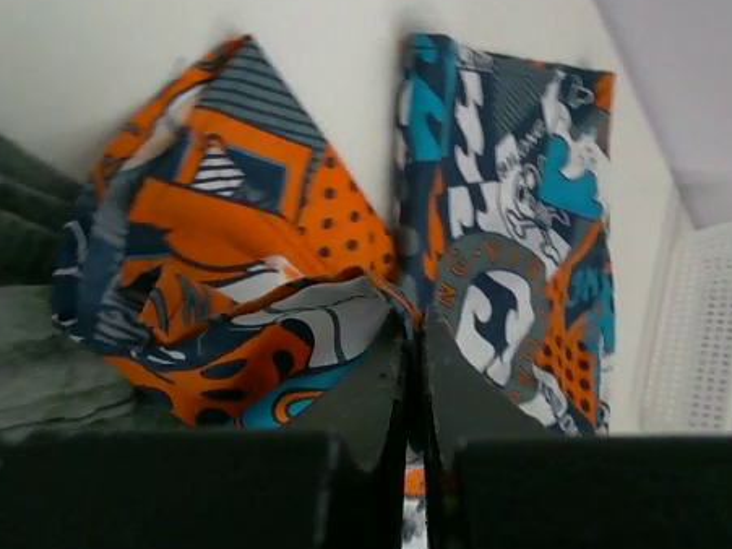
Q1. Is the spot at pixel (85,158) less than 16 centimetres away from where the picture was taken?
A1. No.

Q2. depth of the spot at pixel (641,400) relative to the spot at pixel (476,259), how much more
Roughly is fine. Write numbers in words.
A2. Thirty-two centimetres.

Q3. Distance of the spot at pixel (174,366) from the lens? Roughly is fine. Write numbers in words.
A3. Twenty-one centimetres.

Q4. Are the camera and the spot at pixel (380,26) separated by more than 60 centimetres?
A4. No.

